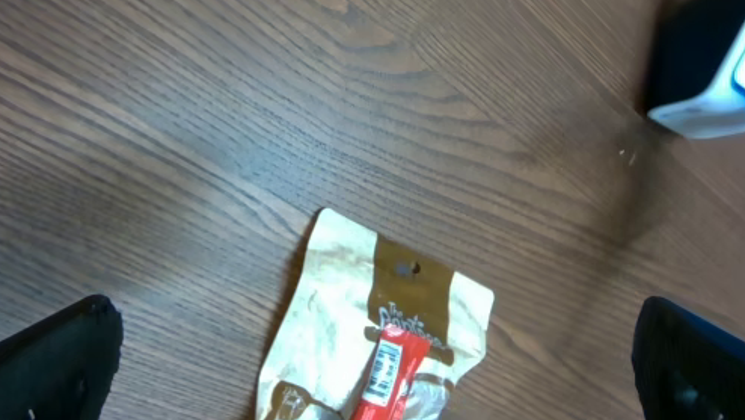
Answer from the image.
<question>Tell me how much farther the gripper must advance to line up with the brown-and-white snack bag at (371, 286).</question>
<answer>6.0 inches.</answer>
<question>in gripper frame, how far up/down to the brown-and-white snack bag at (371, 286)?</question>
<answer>Down by 5.0 inches.</answer>
